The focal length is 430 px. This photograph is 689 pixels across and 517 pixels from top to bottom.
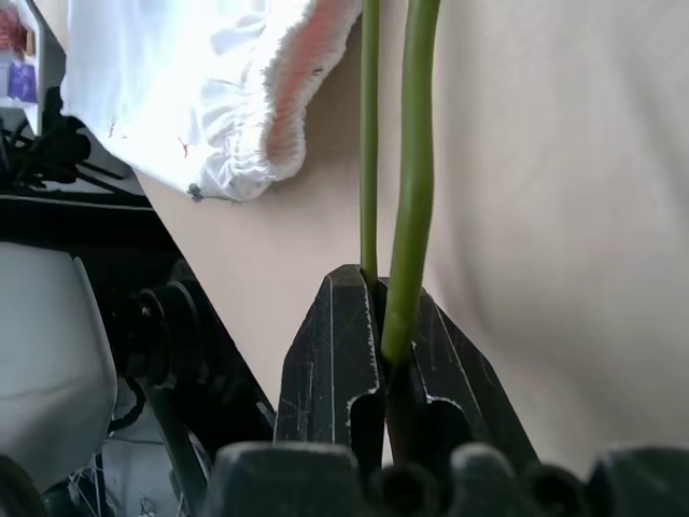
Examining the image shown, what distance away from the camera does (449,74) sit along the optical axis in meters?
0.114

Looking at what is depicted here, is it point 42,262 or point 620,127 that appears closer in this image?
point 620,127

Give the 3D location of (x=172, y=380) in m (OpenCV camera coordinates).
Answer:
(-0.132, 0.100, 0.333)

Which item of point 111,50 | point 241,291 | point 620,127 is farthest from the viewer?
point 111,50

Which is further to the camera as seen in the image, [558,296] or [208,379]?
[208,379]

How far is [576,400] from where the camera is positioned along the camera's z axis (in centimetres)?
10.0

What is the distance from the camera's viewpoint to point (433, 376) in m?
0.062

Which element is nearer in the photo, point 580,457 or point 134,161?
point 580,457

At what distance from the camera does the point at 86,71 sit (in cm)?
31.2

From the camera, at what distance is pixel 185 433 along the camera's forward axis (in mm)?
339

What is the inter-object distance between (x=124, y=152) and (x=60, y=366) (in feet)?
0.445

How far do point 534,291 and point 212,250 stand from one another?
0.533ft

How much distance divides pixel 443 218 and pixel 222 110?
104mm

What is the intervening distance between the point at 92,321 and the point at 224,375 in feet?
0.358

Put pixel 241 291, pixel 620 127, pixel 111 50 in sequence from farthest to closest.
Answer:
pixel 111 50, pixel 241 291, pixel 620 127

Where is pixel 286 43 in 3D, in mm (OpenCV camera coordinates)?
(-17, -63, 129)

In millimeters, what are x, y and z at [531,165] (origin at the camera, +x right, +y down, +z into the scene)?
(45, -21, 101)

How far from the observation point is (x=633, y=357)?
9.1 cm

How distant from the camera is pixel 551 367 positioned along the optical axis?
10.3 centimetres

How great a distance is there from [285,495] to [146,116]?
25.1 cm

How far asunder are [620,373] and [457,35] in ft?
0.299

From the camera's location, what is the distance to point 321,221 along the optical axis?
0.489ft

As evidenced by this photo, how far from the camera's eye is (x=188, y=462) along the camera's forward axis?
327mm
